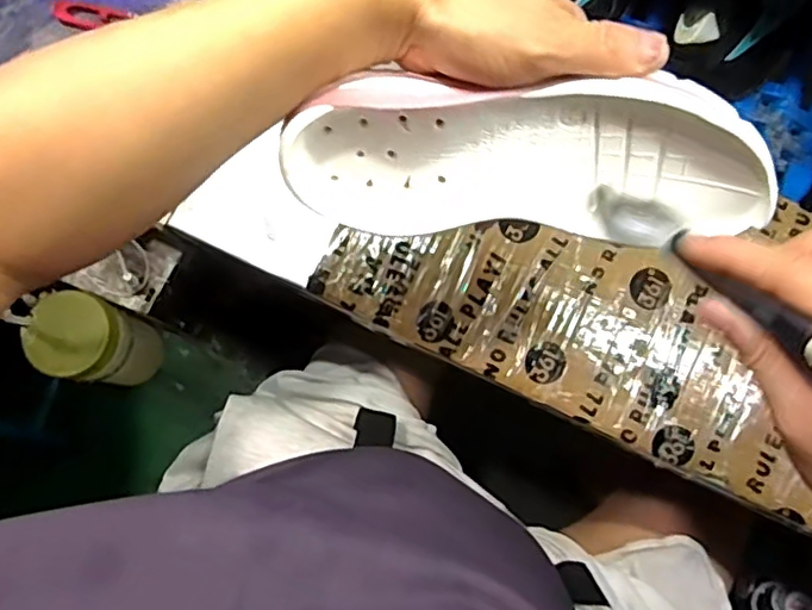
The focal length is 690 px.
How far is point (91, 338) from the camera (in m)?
0.595
